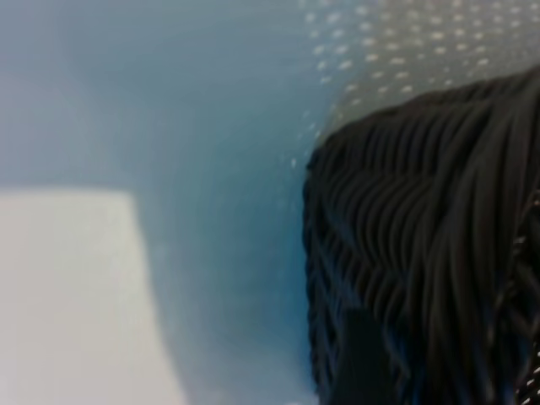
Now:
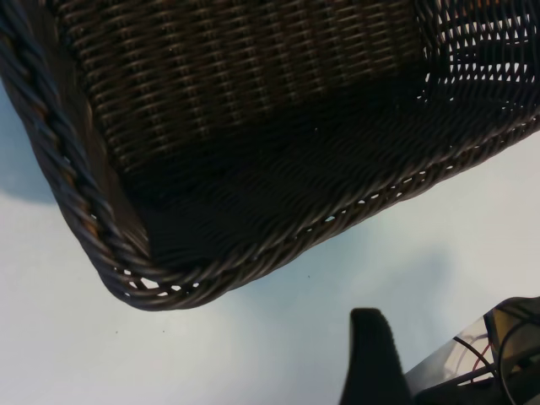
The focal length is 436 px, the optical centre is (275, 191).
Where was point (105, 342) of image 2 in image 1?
out of view
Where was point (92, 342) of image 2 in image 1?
out of view
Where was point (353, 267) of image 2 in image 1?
out of view
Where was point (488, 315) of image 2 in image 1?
out of view
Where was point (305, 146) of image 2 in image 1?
out of view
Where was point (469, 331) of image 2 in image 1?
out of view
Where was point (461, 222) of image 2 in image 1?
out of view
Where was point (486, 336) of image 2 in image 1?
out of view
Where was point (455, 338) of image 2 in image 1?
out of view
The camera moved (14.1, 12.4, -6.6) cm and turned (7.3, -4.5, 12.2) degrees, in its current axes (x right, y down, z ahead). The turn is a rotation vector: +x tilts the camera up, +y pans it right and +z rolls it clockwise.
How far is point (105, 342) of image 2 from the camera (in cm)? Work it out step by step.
In image 1: out of view, so can't triangulate
Depth: about 20.4 cm
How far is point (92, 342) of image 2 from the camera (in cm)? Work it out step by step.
In image 1: out of view, so can't triangulate
Depth: about 20.1 cm
